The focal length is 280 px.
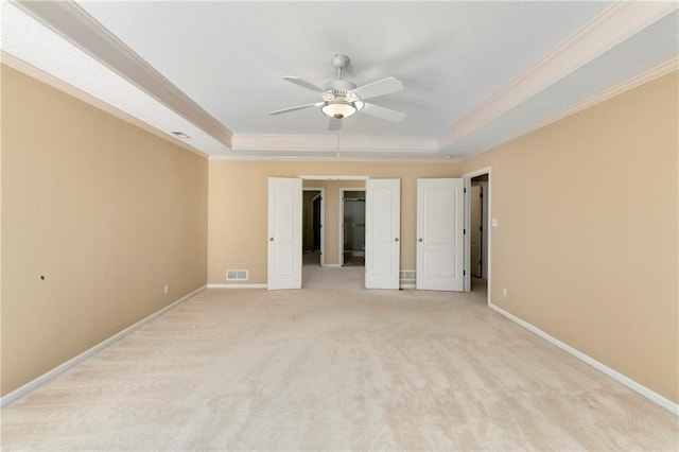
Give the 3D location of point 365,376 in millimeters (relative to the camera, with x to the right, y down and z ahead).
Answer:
(220, 1272, 2406)

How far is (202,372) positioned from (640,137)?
13.4 ft

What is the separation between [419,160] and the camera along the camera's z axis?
17.7 ft

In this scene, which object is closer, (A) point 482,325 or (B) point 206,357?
(B) point 206,357

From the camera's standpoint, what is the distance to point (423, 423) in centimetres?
185

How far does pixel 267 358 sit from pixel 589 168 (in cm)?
355

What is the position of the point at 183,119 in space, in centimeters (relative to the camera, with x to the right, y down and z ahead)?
(-176, -120, 319)

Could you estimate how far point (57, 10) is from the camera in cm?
170

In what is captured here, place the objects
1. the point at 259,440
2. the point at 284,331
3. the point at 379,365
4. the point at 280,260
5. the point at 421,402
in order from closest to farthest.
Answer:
the point at 259,440, the point at 421,402, the point at 379,365, the point at 284,331, the point at 280,260

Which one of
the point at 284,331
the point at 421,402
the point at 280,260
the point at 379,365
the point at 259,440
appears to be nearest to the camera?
the point at 259,440

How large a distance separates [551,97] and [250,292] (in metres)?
4.90

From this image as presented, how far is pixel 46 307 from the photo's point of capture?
2.29m

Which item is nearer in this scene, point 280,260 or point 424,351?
point 424,351

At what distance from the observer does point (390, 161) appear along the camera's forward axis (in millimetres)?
5430

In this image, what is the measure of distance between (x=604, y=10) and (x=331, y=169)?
4.09 m

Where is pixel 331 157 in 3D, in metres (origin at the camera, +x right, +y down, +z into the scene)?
(-0.15, -1.26, 5.25)

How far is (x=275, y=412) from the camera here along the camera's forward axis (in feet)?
6.41

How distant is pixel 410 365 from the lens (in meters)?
2.59

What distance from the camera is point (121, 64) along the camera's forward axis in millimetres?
2201

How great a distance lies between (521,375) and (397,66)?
9.39ft

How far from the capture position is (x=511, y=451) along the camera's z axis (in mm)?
1636

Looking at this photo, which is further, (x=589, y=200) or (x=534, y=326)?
(x=534, y=326)

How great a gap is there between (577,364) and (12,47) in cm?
504
